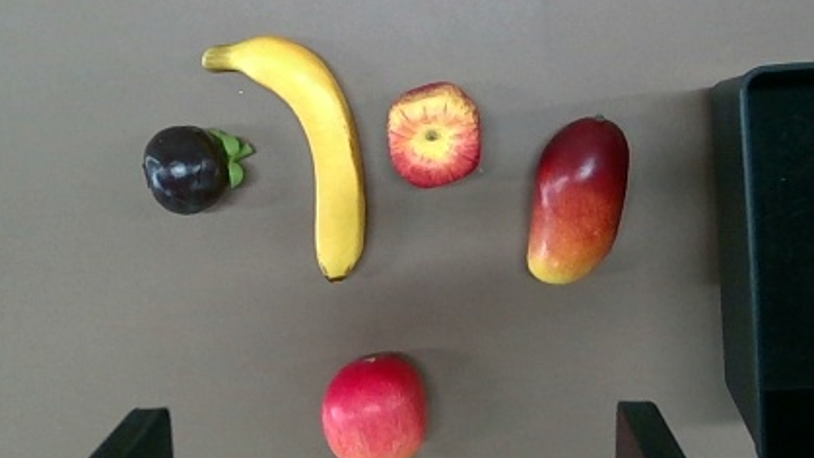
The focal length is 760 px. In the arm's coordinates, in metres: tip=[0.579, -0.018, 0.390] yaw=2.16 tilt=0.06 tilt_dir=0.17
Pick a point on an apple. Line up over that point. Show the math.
Apple: pixel (434, 119)
Spot straight below the gripper: (444, 159)
Error right in the image ~ -0.007 m
Error up in the image ~ 0.026 m
Image right, in the arm's axes = (cos(yaw), sin(yaw)) = (cos(2.16), sin(2.16)) = (-0.556, 0.831)
Image up, in the arm's axes = (-sin(yaw), cos(yaw)) = (-0.831, -0.556)
Move = error right * image right + error up * image up = -0.007 * (-0.556, 0.831) + 0.026 * (-0.831, -0.556) = (-0.018, -0.020) m
Goal = tip + move = (0.579, -0.018) + (-0.018, -0.020) = (0.561, -0.038) m
Distance to move = sqrt((-0.018)**2 + (-0.020)**2) = 0.027 m
Lined up before the move (within 0.02 m)? 0.027 >= 0.02, so no
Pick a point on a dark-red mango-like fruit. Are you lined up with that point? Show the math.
Dark-red mango-like fruit: pixel (585, 160)
Spot straight below the gripper: (444, 159)
Error right in the image ~ 0.094 m
Error up in the image ~ -0.004 m
Image right, in the arm's axes = (cos(yaw), sin(yaw)) = (cos(2.16), sin(2.16)) = (-0.556, 0.831)
Image up, in the arm's axes = (-sin(yaw), cos(yaw)) = (-0.831, -0.556)
Move = error right * image right + error up * image up = 0.094 * (-0.556, 0.831) + (-0.004) * (-0.831, -0.556) = (-0.049, 0.080) m
Goal = tip + move = (0.579, -0.018) + (-0.049, 0.080) = (0.530, 0.062) m
Distance to move = sqrt((-0.049)**2 + 0.080**2) = 0.094 m
Lined up (within 0.02 m)? 0.094 >= 0.02, so no
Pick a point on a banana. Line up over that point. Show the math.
Banana: pixel (274, 63)
Spot straight below the gripper: (444, 159)
Error right in the image ~ -0.117 m
Error up in the image ~ 0.064 m
Image right, in the arm's axes = (cos(yaw), sin(yaw)) = (cos(2.16), sin(2.16)) = (-0.556, 0.831)
Image up, in the arm's axes = (-sin(yaw), cos(yaw)) = (-0.831, -0.556)
Move = error right * image right + error up * image up = -0.117 * (-0.556, 0.831) + 0.064 * (-0.831, -0.556) = (0.012, -0.133) m
Goal = tip + move = (0.579, -0.018) + (0.012, -0.133) = (0.591, -0.151) m
Distance to move = sqrt(0.012**2 + (-0.133)**2) = 0.134 m
Lined up before the move (within 0.02 m)? 0.134 >= 0.02, so no
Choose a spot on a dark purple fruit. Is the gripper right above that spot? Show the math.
Dark purple fruit: pixel (193, 167)
Spot straight below the gripper: (444, 159)
Error right in the image ~ -0.172 m
Error up in the image ~ -0.005 m
Image right, in the arm's axes = (cos(yaw), sin(yaw)) = (cos(2.16), sin(2.16)) = (-0.556, 0.831)
Image up, in the arm's axes = (-sin(yaw), cos(yaw)) = (-0.831, -0.556)
Move = error right * image right + error up * image up = -0.172 * (-0.556, 0.831) + (-0.005) * (-0.831, -0.556) = (0.100, -0.140) m
Goal = tip + move = (0.579, -0.018) + (0.100, -0.140) = (0.679, -0.158) m
Distance to move = sqrt(0.100**2 + (-0.140)**2) = 0.172 m
Lined up (within 0.02 m)? 0.172 >= 0.02, so no
